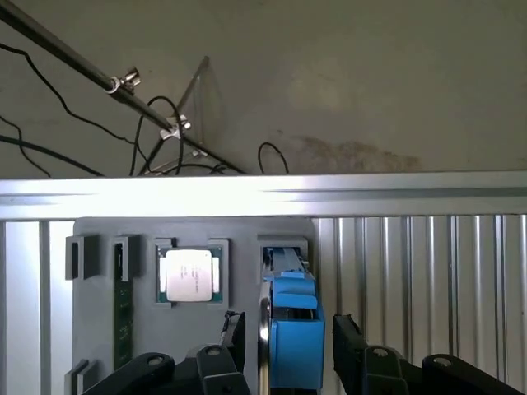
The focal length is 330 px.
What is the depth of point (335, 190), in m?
0.282
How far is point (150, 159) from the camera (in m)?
0.855
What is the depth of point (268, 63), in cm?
114.4
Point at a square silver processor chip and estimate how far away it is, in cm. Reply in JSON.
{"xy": [185, 269], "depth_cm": 26.2}
